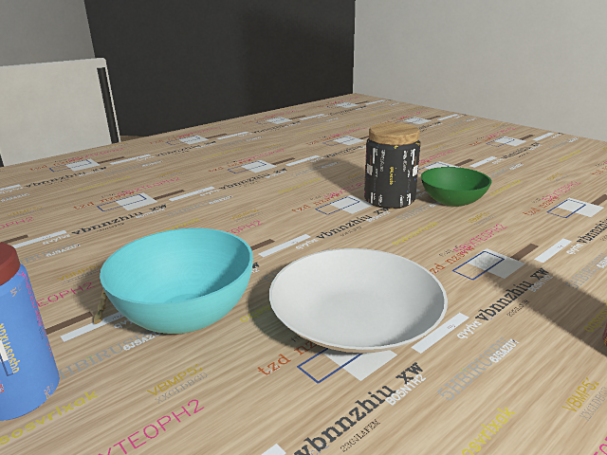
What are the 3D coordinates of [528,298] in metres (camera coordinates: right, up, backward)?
(0.248, -0.078, -0.541)

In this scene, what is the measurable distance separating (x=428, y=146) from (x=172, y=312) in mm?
753

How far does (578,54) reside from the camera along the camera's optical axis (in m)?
1.039

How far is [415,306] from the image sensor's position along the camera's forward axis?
51.2 centimetres

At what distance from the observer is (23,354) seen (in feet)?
1.255

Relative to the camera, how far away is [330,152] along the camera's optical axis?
1.015m

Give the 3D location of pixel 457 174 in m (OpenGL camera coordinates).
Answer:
(0.254, 0.087, -0.810)

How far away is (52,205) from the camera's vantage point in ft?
2.597

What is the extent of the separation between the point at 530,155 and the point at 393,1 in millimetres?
636

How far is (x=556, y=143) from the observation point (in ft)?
3.420

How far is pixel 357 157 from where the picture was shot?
979 millimetres

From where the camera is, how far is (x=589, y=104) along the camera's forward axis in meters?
1.052

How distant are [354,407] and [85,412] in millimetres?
222

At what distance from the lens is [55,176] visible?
0.909 m

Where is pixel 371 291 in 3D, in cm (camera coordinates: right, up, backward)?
(7.6, -7.2, -55.0)

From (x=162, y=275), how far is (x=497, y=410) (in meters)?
0.367
